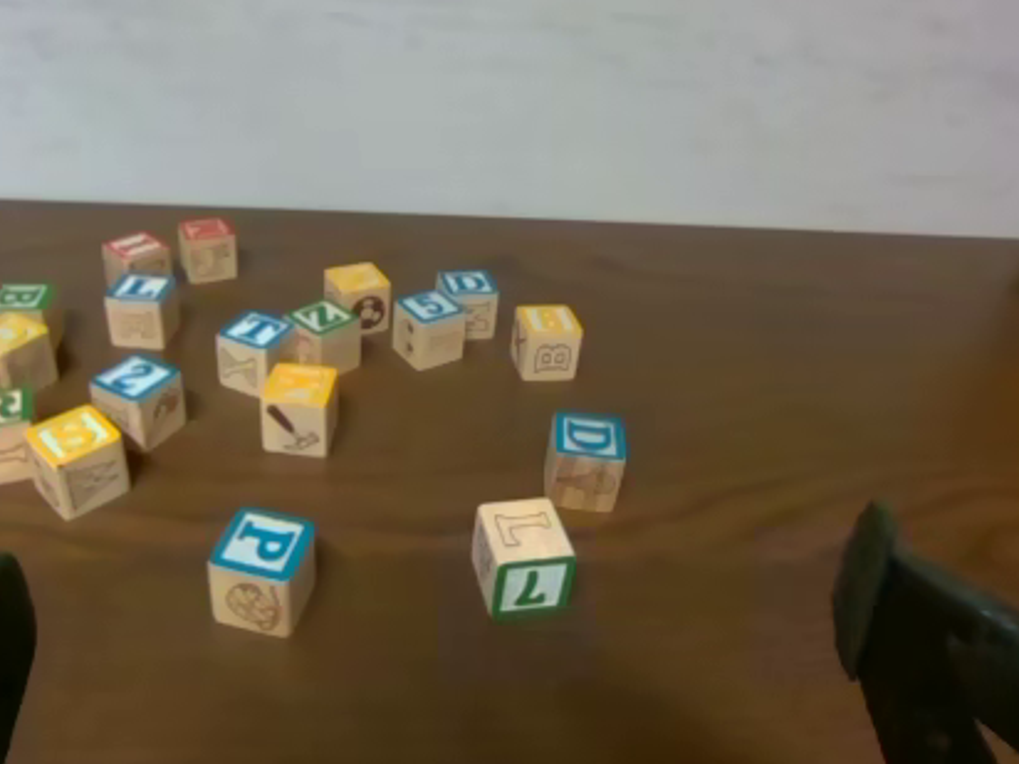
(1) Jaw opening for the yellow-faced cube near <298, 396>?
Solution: 3.3 cm.
